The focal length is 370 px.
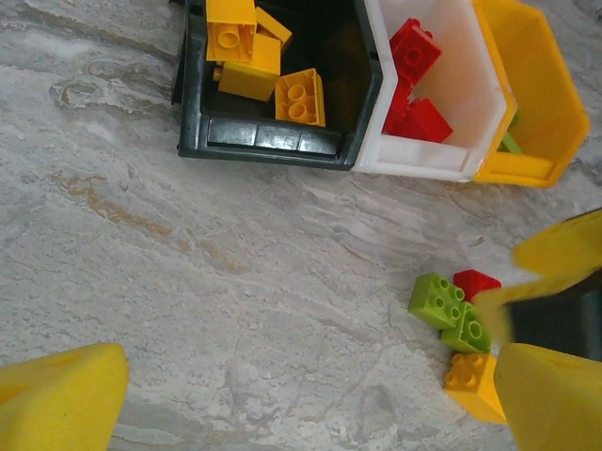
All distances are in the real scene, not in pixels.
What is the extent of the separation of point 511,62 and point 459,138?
0.537 ft

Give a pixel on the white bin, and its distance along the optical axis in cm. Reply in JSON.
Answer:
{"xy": [423, 169], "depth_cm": 29.2}

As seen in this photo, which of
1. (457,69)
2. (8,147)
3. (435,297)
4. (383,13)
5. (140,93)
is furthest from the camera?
(383,13)

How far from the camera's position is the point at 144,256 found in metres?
0.21

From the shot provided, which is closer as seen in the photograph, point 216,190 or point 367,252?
point 216,190

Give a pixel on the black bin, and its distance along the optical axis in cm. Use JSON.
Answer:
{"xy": [273, 139], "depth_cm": 23.4}

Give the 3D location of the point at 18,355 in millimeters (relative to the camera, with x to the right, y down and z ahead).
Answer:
(-138, 62, 176)

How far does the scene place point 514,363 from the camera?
0.09 meters

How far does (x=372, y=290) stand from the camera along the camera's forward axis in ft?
0.90

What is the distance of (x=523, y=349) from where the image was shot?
8.3 cm

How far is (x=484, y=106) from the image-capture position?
0.30 meters

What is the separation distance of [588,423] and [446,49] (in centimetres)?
34.0

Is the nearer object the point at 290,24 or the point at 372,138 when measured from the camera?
the point at 372,138

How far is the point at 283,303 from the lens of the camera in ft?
0.79

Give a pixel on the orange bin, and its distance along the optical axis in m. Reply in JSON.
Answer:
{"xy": [536, 94], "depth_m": 0.378}

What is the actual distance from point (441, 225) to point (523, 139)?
15.8 cm

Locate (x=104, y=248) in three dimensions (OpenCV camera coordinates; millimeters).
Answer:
(-113, 13, 207)

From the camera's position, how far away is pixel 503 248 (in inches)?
13.92

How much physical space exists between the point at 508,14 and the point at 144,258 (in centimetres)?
40.7

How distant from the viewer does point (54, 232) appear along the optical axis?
7.82 inches
